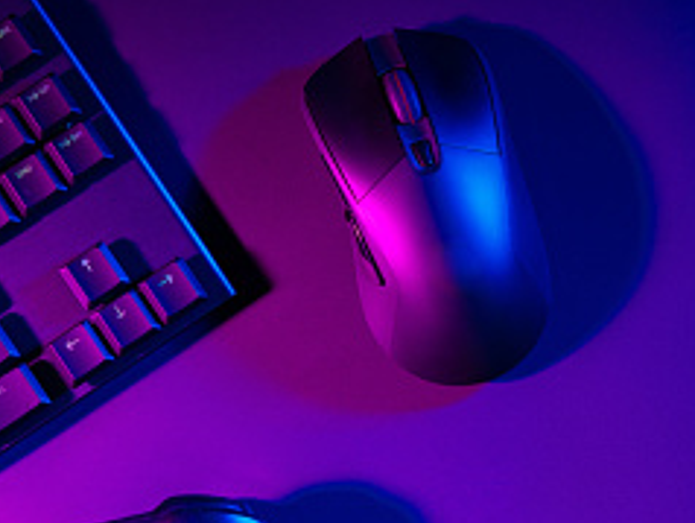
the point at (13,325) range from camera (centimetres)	71.2
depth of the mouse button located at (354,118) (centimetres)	69.9
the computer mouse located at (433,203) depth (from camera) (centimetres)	67.8
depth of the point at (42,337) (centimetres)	71.2
